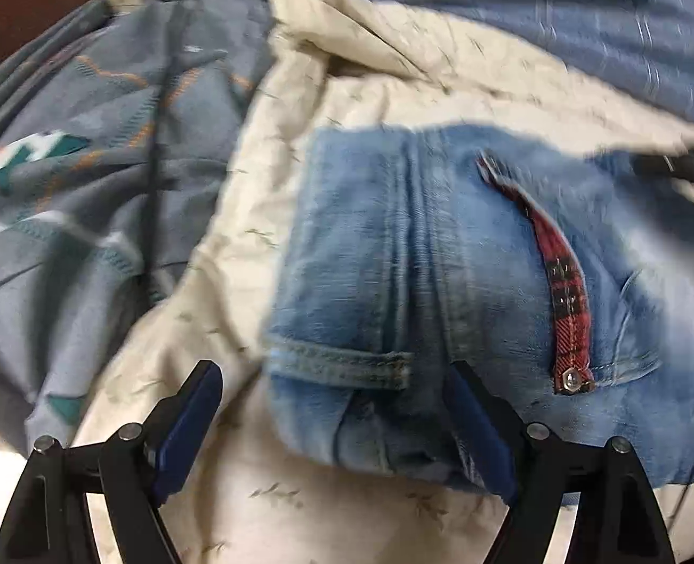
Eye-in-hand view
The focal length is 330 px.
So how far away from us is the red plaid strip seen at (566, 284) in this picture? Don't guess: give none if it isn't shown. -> Its depth is about 11.1 centimeters.
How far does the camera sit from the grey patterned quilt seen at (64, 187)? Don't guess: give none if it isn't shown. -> Maybe 12.3 centimeters.
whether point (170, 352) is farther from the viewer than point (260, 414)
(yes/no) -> No
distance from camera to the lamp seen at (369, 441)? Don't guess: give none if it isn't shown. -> none
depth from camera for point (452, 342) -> It's roughly 11.0 centimeters from the lens.
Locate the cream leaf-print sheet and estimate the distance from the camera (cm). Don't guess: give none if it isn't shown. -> (234, 509), 12.0 centimeters
